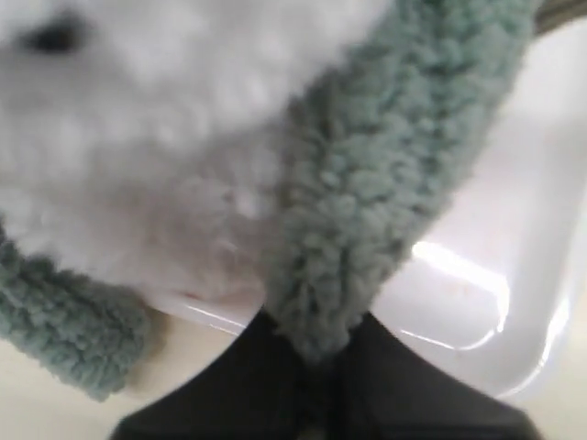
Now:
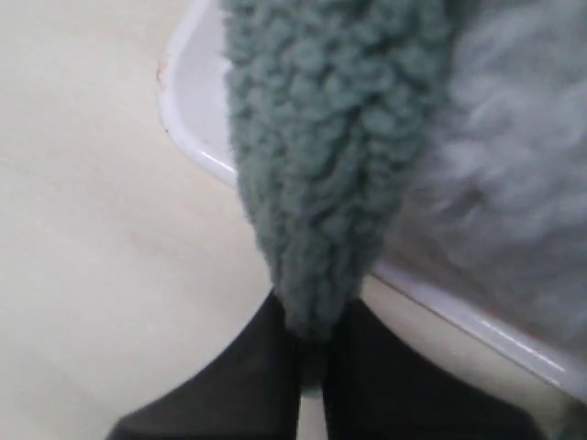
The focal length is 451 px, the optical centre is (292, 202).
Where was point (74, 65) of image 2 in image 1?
out of view
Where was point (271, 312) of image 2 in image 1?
on the gripper
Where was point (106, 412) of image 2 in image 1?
out of view
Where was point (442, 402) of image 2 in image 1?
on the gripper
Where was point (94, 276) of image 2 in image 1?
out of view
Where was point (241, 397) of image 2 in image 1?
on the gripper
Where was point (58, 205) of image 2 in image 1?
out of view
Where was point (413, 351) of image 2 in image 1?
on the gripper
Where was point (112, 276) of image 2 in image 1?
out of view
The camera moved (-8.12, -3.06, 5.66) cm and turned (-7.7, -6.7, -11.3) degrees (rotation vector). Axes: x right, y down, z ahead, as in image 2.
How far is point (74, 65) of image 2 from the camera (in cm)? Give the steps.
Same point in image 1: out of view, so can't triangulate
Estimated depth ≈ 17.3 cm
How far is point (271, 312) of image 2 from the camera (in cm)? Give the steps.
Same point in image 1: it moves with the camera, so can't triangulate
Estimated depth ≈ 9.4 cm
